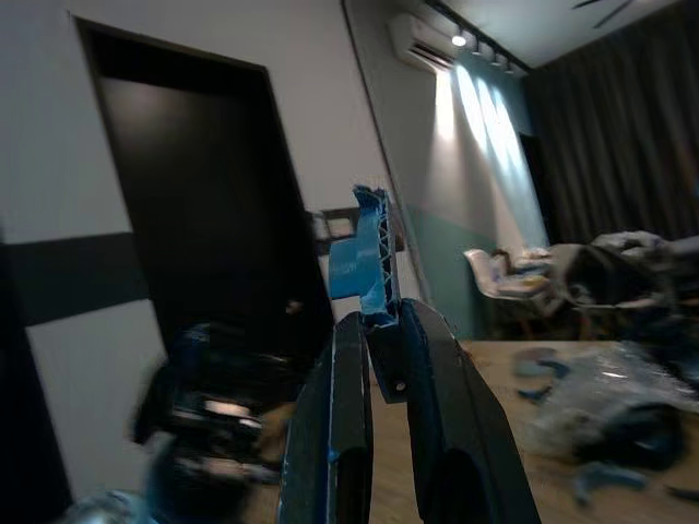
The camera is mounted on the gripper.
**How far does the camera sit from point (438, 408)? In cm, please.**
Approximately 7.1 cm

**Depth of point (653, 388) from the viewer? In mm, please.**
Approximately 464 mm

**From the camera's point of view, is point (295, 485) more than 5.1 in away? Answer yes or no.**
No

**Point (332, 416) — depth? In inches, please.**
Approximately 2.8 in

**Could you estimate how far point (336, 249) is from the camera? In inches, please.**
Approximately 5.7 in

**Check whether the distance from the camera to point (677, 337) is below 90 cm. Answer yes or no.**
Yes

